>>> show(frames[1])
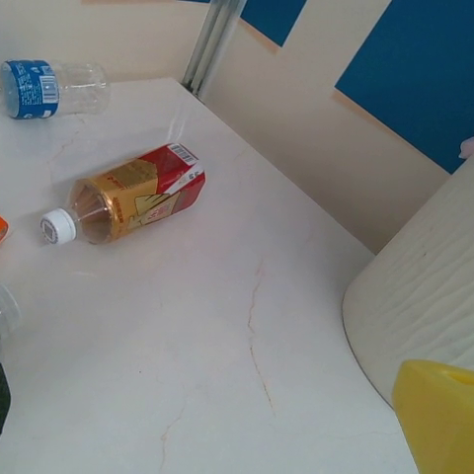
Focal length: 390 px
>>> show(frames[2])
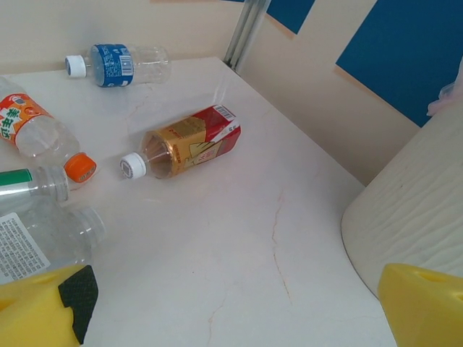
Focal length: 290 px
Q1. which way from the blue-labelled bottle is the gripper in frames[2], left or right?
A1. right

